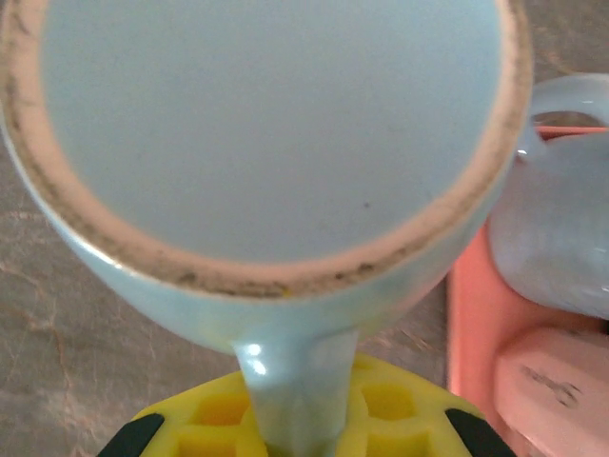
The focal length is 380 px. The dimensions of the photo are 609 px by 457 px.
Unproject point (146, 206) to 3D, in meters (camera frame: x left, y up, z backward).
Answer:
(0.021, 0.003, -0.050)

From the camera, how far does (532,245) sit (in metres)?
0.191

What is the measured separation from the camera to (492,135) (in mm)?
55

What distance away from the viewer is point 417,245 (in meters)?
0.050

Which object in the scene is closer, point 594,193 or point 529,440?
point 594,193

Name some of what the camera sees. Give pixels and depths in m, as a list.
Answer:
- pink tray [466,314]: 0.223 m

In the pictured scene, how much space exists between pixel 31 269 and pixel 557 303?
27.1cm

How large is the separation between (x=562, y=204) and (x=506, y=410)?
12.0 centimetres

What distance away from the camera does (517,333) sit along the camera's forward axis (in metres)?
0.231

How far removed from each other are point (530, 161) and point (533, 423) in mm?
137

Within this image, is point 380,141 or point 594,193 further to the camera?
point 594,193

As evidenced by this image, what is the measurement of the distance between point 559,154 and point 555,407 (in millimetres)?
124

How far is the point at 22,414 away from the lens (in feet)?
0.591

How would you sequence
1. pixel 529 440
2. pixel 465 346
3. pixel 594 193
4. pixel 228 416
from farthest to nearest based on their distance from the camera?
pixel 465 346 → pixel 529 440 → pixel 594 193 → pixel 228 416

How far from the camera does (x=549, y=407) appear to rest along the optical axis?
179 millimetres

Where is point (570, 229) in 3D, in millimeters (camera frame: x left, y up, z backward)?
(-125, 0, -171)

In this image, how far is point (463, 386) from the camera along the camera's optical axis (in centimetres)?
22.4

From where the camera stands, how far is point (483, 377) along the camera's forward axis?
0.227 metres
